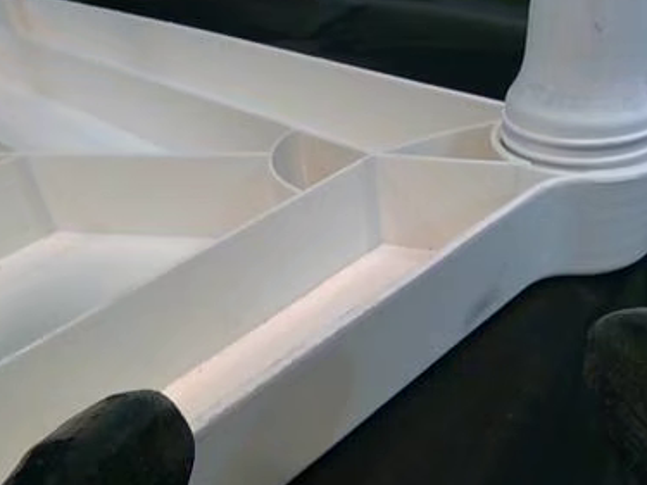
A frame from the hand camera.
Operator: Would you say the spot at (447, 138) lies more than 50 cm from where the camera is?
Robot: no
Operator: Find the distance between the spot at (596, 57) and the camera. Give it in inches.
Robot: 7.2 in
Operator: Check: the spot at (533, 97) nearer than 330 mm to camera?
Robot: yes
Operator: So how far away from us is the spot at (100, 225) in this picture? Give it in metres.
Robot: 0.258 m
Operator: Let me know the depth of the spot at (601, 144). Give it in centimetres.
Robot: 19.1 cm
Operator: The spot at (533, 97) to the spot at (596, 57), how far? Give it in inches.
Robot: 0.8 in
